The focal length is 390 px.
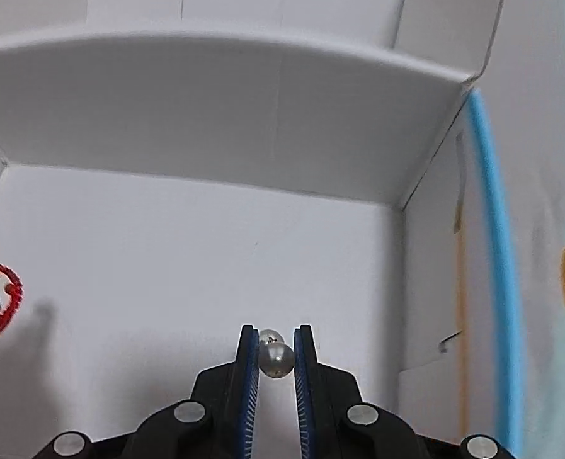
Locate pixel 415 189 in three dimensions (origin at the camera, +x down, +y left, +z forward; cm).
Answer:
(-2.6, -8.6, 24.0)

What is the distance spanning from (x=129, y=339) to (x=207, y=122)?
137 millimetres

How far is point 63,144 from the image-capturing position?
24.3 cm

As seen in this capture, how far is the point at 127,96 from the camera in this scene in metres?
0.20

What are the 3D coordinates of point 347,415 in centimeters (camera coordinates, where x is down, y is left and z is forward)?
(3.8, -1.3, 7.3)

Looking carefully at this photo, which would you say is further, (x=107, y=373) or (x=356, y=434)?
(x=107, y=373)

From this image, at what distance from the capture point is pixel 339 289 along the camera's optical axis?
0.24m

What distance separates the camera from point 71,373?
0.20 meters

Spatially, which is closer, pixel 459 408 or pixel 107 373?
pixel 459 408

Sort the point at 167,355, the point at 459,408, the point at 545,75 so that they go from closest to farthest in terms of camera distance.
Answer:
the point at 459,408
the point at 167,355
the point at 545,75

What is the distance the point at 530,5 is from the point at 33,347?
816 mm

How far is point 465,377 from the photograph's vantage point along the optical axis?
0.431 ft

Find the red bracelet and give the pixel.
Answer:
(14, 294)

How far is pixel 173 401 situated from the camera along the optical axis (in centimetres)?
20.1

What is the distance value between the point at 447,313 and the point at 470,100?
0.10m

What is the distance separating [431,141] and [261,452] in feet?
0.65

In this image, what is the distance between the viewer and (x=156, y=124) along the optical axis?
221 millimetres

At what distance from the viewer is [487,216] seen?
0.447 ft
